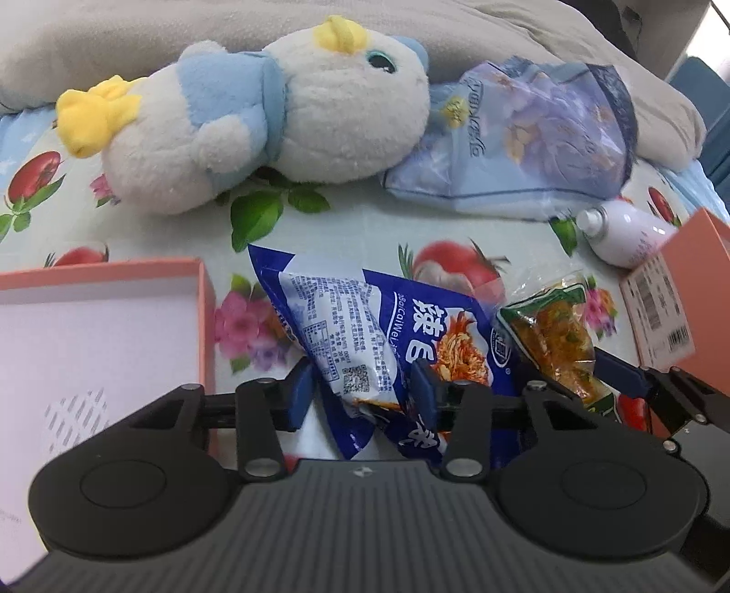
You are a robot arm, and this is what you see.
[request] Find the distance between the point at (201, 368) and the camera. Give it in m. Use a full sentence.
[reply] The point at (201, 368) has a depth from the camera of 0.133 m.
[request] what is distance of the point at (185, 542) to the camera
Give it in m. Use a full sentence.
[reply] The camera sees the point at (185, 542) at a depth of 0.036 m.
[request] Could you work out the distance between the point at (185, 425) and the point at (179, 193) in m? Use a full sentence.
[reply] The point at (185, 425) and the point at (179, 193) are 0.135 m apart.
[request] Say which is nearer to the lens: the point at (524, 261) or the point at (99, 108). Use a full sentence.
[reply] In this photo, of the point at (524, 261) and the point at (99, 108), the one closer to the camera is the point at (99, 108).
